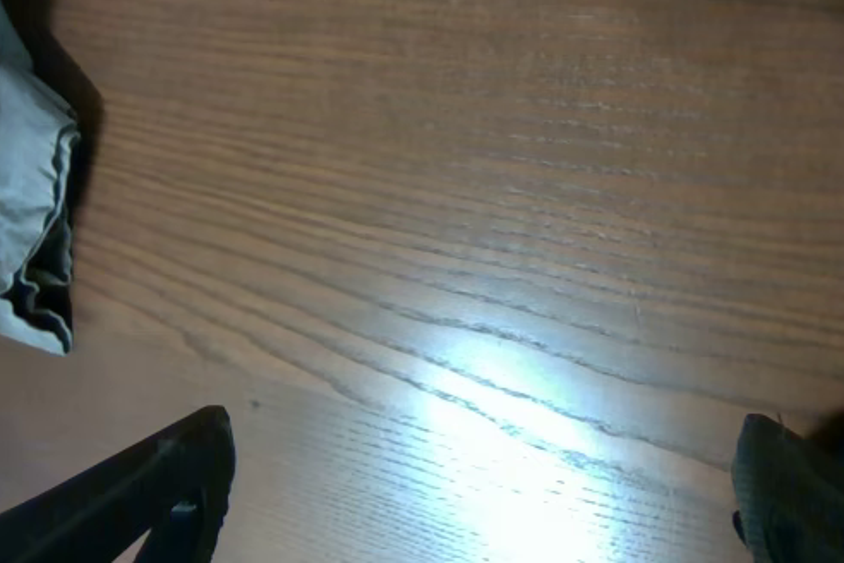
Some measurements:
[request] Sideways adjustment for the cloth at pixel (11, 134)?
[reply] Maybe 0.242 m to the left.
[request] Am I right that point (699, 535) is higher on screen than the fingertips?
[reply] No.
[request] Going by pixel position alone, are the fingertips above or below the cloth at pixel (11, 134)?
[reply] The fingertips appear below the cloth at pixel (11, 134) in the image.
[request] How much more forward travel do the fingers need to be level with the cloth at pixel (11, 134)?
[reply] Approximately 0.206 m.
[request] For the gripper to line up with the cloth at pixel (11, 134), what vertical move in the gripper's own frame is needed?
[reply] It's 0.009 m up.
